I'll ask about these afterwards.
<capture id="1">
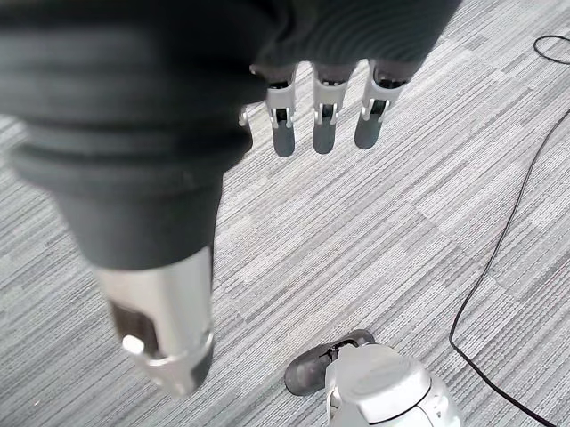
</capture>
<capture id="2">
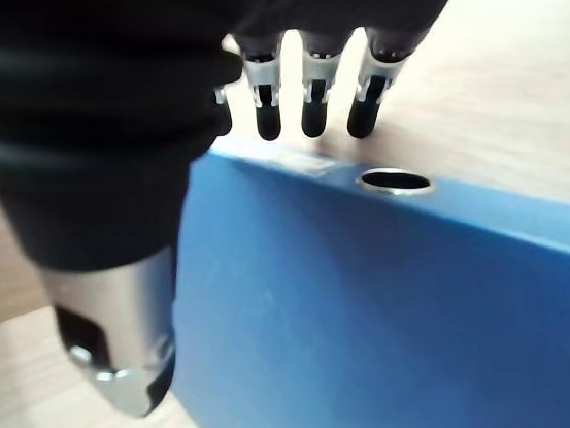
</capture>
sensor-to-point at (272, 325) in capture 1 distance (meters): 0.56
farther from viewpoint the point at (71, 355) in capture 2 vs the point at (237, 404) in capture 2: point at (237, 404) in capture 2
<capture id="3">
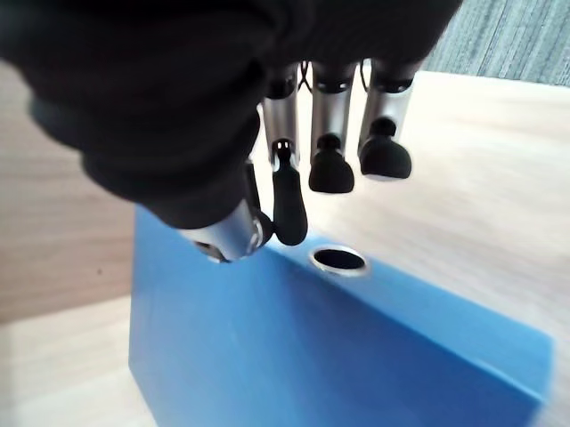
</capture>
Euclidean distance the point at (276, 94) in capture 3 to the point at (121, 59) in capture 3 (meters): 0.10
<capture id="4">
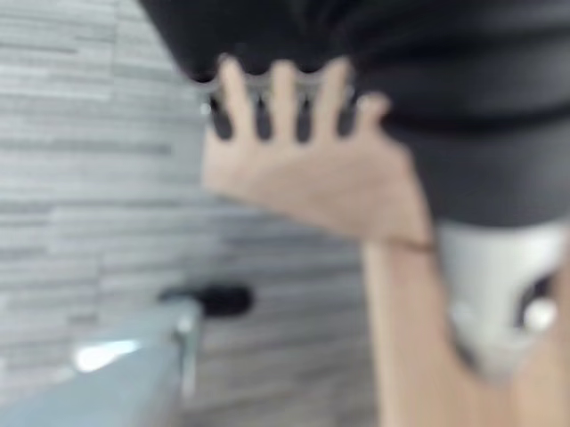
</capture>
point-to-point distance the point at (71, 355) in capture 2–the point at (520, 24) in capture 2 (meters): 0.19
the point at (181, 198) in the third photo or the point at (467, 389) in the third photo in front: point at (181, 198) in the third photo
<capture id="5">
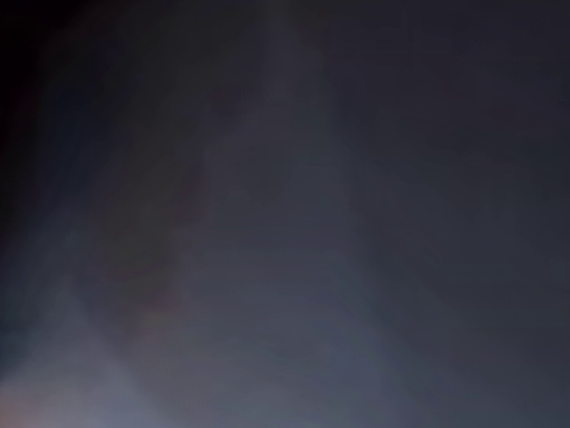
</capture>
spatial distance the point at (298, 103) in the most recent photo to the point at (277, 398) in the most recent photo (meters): 0.03
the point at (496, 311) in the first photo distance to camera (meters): 0.54
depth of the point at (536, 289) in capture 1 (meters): 0.55
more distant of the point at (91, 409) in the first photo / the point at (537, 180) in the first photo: point at (537, 180) in the first photo
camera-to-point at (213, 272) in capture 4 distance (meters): 0.56
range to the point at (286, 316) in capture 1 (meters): 0.56
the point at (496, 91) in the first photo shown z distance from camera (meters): 0.72
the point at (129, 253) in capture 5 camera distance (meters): 0.06
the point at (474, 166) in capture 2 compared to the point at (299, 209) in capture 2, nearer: point at (299, 209) in capture 2
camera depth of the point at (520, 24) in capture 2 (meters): 0.14
